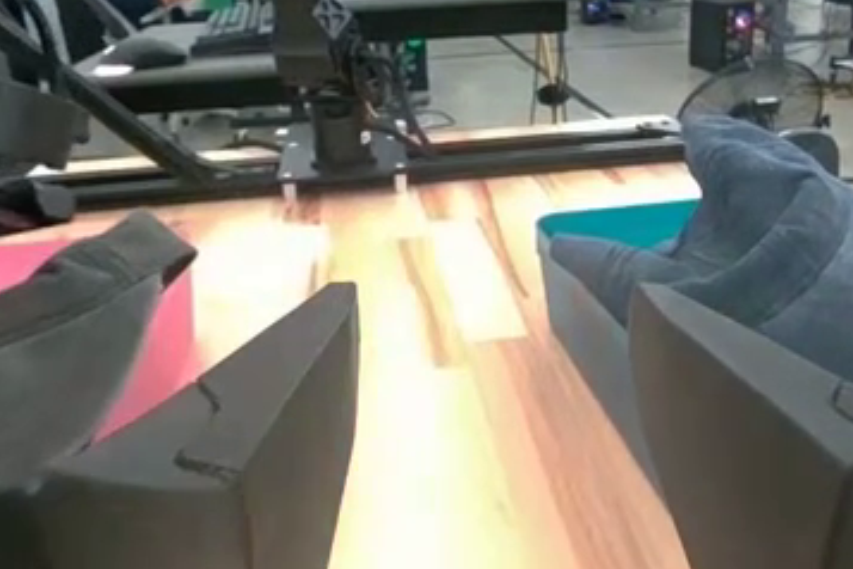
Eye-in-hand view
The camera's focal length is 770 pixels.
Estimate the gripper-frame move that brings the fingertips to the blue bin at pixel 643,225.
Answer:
125 millimeters to the right, 141 millimeters down and 353 millimeters forward
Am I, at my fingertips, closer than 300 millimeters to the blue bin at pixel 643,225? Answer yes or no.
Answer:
no
